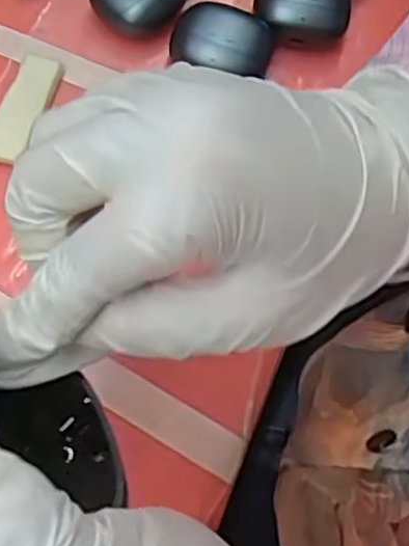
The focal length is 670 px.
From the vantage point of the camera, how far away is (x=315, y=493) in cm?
29.5

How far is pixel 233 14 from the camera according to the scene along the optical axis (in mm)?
369

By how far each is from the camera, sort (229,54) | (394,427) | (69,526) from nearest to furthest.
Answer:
1. (69,526)
2. (394,427)
3. (229,54)

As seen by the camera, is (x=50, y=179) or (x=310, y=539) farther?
(x=310, y=539)

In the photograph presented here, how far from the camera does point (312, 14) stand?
1.239ft

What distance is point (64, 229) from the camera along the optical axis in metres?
0.184

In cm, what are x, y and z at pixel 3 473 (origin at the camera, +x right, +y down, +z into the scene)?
(-3.9, 3.8, 13.4)

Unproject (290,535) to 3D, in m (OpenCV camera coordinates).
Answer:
(0.033, 0.103, 0.296)

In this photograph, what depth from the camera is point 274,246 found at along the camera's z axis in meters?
0.169

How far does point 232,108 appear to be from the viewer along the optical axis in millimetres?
171

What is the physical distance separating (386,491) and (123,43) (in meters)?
0.267

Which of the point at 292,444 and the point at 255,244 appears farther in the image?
the point at 292,444

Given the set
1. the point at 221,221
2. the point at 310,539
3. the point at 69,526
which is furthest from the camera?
the point at 310,539

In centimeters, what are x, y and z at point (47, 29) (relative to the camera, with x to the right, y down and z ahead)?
(-9.3, -14.4, 37.8)

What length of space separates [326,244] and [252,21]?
0.243 metres

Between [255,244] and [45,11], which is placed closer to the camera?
[255,244]

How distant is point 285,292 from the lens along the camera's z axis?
0.579 feet

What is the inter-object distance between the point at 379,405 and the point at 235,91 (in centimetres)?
14.8

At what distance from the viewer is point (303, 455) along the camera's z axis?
299 mm

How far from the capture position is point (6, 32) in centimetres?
37.4

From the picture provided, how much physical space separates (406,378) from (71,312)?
14.6cm

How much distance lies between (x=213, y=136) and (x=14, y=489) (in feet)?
0.287

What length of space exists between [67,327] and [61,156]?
0.044 m
